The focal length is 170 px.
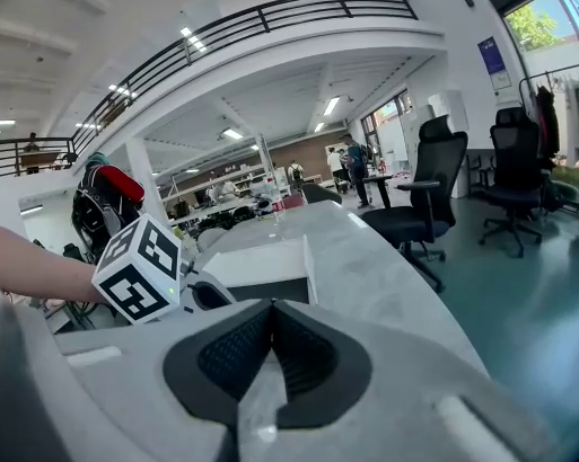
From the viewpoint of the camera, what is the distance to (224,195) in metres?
3.561

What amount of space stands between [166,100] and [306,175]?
3825 millimetres

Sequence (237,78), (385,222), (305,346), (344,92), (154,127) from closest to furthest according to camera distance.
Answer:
1. (305,346)
2. (385,222)
3. (237,78)
4. (154,127)
5. (344,92)

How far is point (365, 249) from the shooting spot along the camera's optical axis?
1.389 ft

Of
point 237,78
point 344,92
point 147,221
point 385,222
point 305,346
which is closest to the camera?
point 305,346

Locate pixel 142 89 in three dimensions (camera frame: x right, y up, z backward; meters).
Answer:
(-2.604, 2.516, -1.801)

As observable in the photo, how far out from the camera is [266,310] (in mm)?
93

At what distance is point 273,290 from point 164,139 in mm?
4417

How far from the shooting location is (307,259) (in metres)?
0.300

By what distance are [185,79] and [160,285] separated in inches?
114.85

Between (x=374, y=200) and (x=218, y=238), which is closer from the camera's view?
(x=218, y=238)

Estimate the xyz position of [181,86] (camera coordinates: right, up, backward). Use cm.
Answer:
(-154.7, 209.4, -167.8)

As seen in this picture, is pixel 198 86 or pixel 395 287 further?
pixel 198 86

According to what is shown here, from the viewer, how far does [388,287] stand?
28.7cm

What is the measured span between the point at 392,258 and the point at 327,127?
17.058 ft

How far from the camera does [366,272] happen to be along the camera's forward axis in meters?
0.346

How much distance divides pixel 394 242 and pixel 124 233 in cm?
124.4

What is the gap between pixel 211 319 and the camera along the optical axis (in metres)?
0.073

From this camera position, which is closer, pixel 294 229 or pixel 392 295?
pixel 392 295

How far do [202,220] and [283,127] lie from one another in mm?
3352

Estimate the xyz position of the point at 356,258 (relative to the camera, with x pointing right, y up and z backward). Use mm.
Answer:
(161, -68, -401)

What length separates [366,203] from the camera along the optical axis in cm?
370.0

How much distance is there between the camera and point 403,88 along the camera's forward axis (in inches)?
106.24
